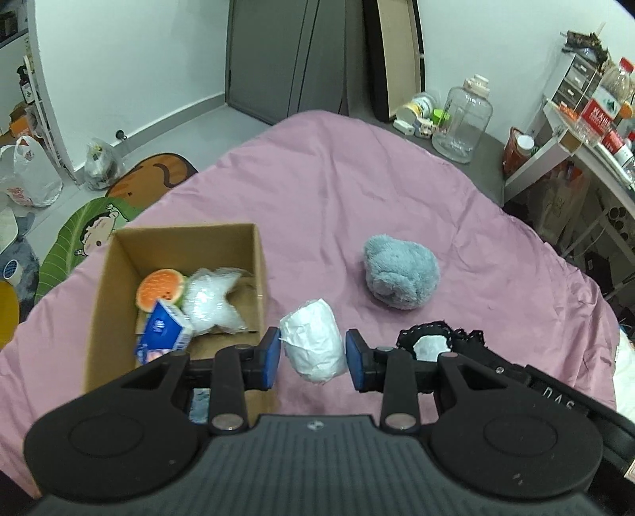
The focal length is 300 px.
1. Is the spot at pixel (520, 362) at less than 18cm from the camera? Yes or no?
no
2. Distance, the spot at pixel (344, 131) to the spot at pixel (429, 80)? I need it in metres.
Straight line: 0.573m.
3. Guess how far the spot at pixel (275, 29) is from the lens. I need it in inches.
Maybe 37.9in.
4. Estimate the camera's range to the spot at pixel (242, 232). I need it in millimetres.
Maybe 267mm.
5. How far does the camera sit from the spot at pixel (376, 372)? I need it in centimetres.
Its depth is about 9.7cm.
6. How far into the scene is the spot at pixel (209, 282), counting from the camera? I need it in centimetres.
Around 27.7cm.
